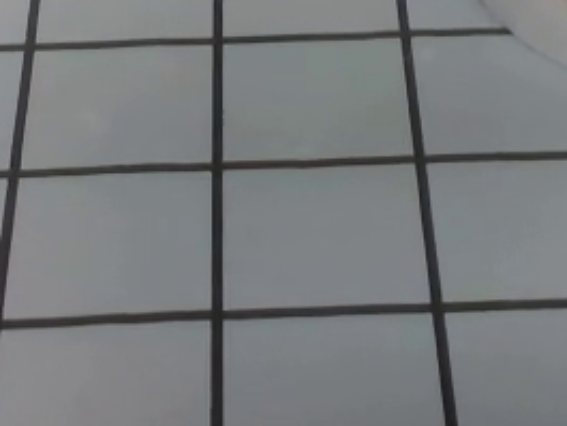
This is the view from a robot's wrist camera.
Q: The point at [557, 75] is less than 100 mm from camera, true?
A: No.
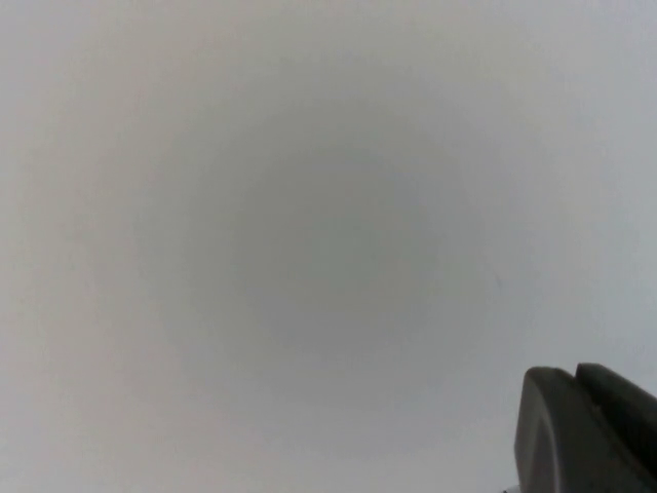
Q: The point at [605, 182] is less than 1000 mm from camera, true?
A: Yes.
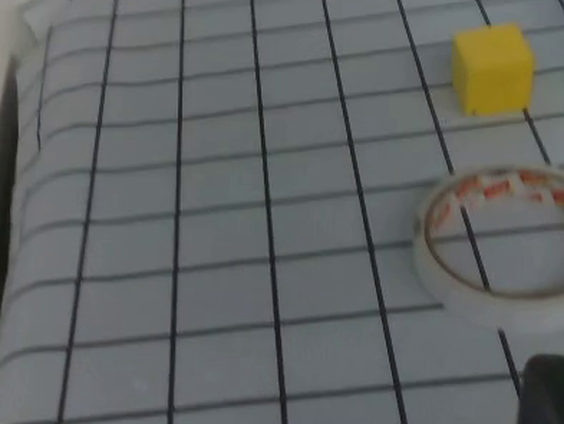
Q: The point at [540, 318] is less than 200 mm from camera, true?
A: No.
